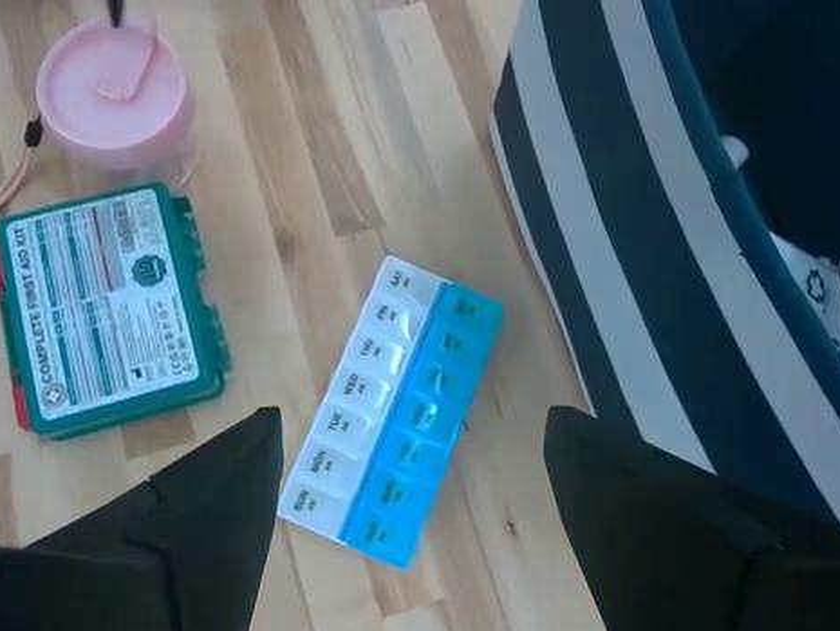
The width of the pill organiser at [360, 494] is 9 centimetres.
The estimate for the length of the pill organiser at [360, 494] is 18 centimetres.
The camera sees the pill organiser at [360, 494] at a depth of 37 centimetres.
